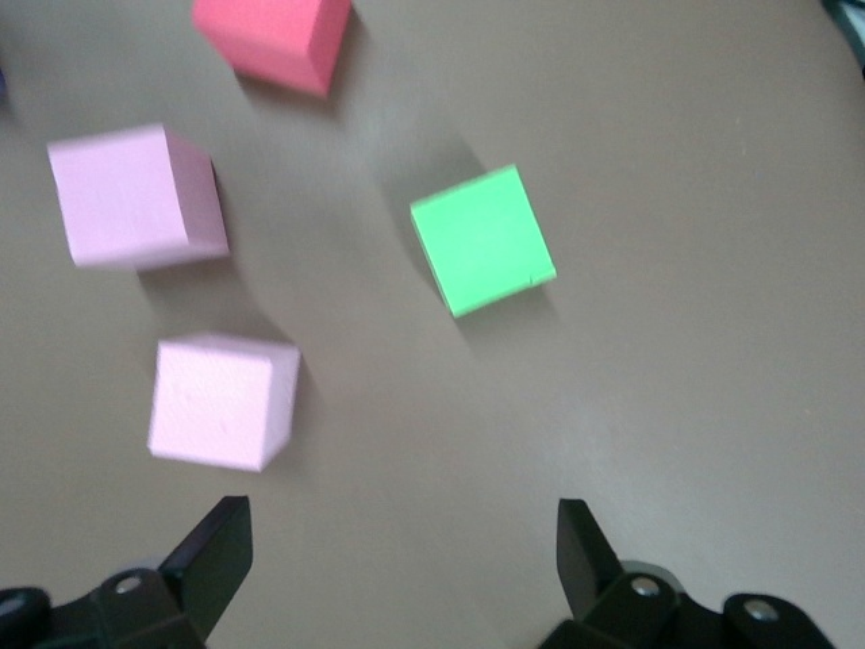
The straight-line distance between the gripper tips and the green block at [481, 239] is 6.4 inches.
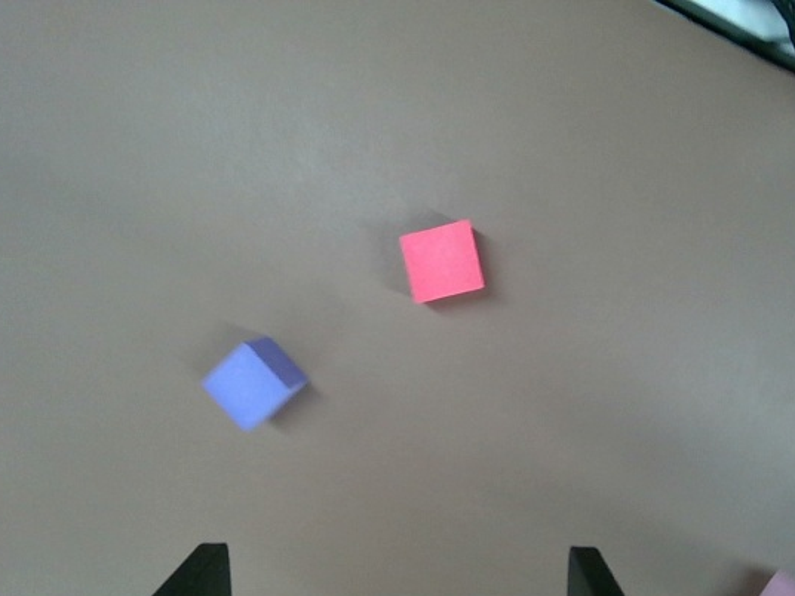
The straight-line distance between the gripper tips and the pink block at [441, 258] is 14.4 inches.
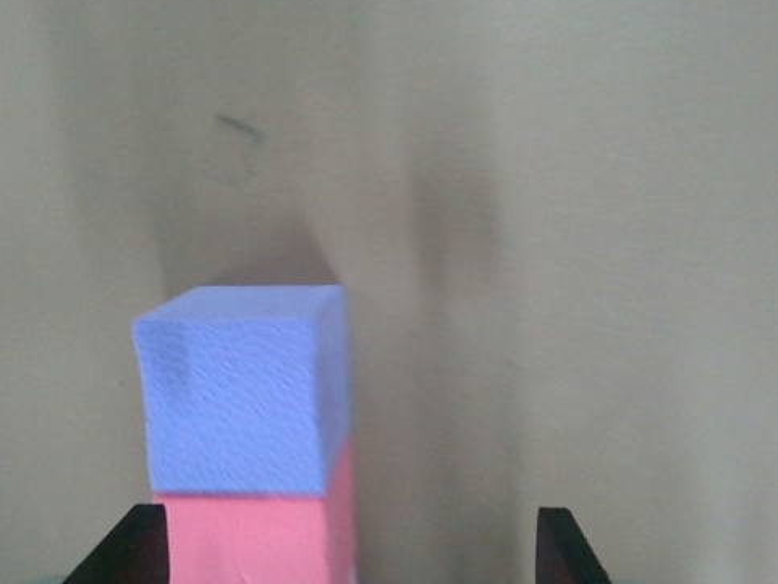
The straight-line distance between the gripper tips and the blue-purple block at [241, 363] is 2.6 inches.
